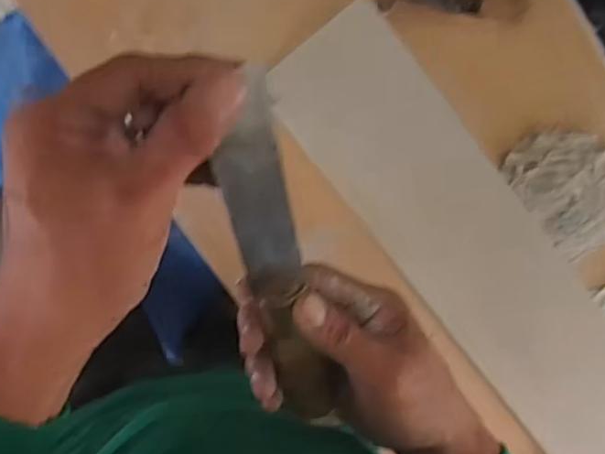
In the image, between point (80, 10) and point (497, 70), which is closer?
point (80, 10)

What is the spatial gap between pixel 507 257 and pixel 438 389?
1.741 ft

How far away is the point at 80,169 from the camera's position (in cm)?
23.4

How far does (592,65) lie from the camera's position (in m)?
0.857

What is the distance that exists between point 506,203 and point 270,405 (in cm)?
56.7

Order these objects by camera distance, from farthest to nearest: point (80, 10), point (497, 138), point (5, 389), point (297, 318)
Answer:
point (497, 138) > point (80, 10) > point (297, 318) > point (5, 389)

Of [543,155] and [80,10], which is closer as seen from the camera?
[80,10]

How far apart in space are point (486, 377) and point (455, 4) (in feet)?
1.650

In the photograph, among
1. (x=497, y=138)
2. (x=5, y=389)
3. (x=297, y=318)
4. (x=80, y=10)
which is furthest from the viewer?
(x=497, y=138)

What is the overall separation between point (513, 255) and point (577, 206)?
113 millimetres

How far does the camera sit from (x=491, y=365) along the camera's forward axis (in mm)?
862

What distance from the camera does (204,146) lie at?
250 millimetres

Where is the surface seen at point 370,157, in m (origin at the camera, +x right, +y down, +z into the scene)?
(0.088, -0.090, 0.802)

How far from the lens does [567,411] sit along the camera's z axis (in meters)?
0.878

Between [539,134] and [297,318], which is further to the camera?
[539,134]

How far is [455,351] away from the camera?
0.848m

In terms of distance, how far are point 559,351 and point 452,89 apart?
1.319 feet

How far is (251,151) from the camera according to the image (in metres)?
0.295

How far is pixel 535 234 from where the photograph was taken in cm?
85.1

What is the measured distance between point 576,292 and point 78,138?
0.790 m

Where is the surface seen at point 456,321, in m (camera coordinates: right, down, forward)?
(0.212, 0.131, 0.845)

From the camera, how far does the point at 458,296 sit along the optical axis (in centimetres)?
84.1

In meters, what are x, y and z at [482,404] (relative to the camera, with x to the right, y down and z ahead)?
(0.254, 0.251, 0.862)
